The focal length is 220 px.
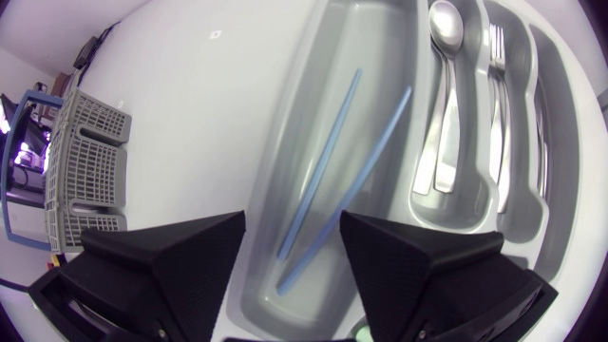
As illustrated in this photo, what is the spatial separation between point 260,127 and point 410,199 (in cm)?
14.1

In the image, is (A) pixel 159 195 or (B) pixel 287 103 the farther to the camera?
(A) pixel 159 195

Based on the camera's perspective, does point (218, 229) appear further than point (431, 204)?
No

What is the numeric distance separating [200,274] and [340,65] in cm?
19.3

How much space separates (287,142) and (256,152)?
5.8 cm

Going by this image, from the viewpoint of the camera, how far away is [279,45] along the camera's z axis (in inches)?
8.42

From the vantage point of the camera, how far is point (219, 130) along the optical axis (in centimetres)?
21.0

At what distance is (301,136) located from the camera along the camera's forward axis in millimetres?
158

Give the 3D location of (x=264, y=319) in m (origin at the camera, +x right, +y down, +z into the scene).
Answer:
(-0.024, 0.127, 0.136)

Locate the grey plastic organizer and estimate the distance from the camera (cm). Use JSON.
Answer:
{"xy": [374, 47], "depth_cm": 18.0}

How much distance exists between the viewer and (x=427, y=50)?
11.3 centimetres

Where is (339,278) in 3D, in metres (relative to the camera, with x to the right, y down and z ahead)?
(0.034, 0.092, 0.148)

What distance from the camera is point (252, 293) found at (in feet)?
0.469

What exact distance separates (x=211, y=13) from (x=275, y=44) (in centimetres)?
16.9

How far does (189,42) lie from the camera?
0.269 meters

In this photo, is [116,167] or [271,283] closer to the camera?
[271,283]

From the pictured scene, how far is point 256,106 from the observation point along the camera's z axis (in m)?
0.203

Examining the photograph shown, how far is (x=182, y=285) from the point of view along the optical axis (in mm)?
51
